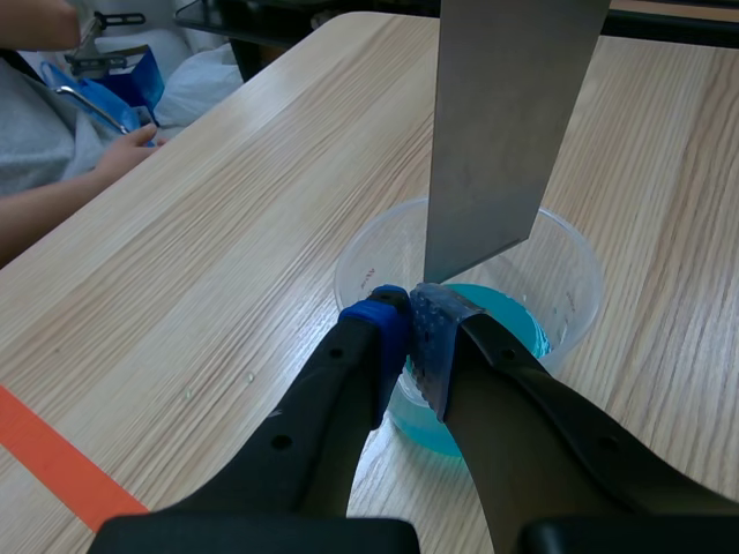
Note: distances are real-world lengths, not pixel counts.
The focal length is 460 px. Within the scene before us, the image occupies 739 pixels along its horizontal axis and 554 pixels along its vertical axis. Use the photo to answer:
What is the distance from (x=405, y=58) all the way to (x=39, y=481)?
0.449 metres

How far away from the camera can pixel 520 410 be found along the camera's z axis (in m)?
0.078

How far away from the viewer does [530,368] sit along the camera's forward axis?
84mm

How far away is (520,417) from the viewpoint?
0.078 metres

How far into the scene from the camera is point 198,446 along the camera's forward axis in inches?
8.91

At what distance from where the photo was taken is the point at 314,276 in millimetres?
288

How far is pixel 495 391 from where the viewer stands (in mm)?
85

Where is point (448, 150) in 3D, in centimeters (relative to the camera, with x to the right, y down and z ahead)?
(1.9, -3.4, 11.4)

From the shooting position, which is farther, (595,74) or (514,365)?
(595,74)

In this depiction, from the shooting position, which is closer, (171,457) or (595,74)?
(171,457)

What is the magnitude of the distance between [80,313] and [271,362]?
0.142 metres

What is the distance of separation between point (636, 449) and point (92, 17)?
2.533 m

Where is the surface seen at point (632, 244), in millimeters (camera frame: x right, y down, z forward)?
(157, -26, 273)

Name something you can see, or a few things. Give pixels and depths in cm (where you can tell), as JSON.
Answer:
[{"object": "wall", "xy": [577, 278], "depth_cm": 16.9}, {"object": "liquid", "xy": [508, 317]}]

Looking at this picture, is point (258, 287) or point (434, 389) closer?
point (434, 389)

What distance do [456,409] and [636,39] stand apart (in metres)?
0.476

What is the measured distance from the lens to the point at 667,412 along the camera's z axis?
0.209m

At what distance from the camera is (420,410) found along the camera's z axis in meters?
0.171
